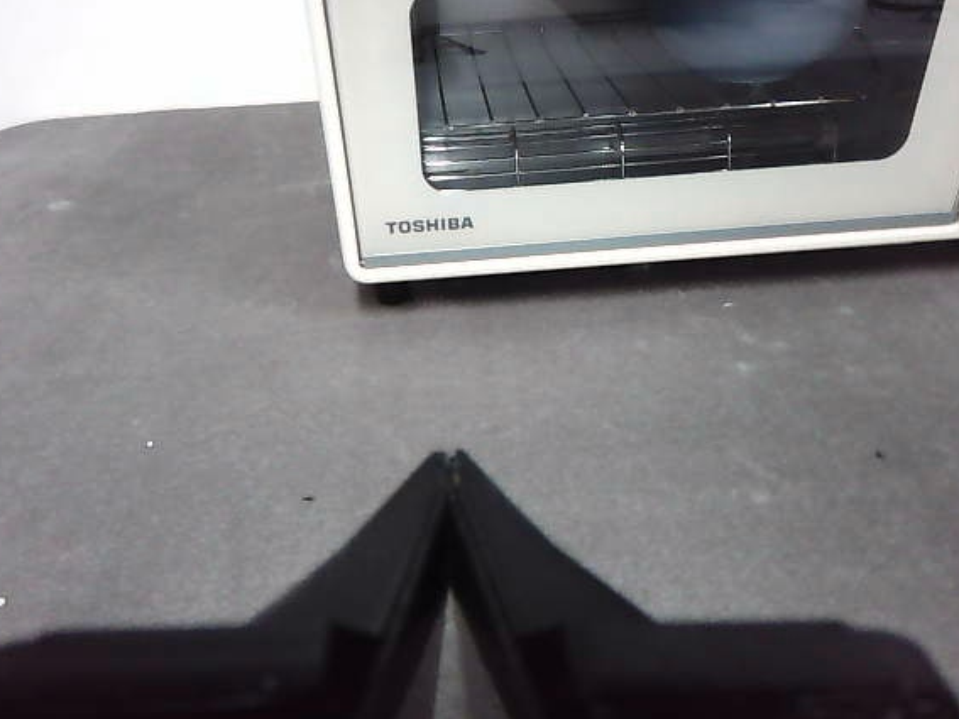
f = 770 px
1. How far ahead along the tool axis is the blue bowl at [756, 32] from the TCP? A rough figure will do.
About 9 in.
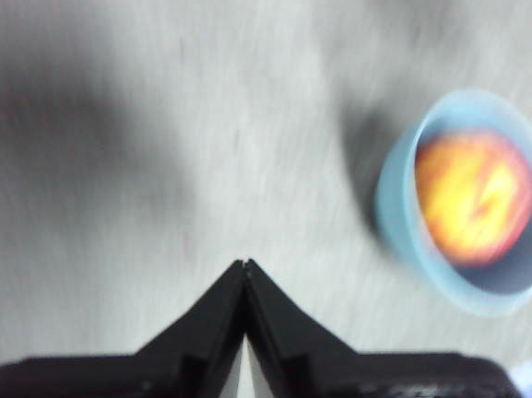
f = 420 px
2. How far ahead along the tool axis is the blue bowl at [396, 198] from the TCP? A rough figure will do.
About 4 in.
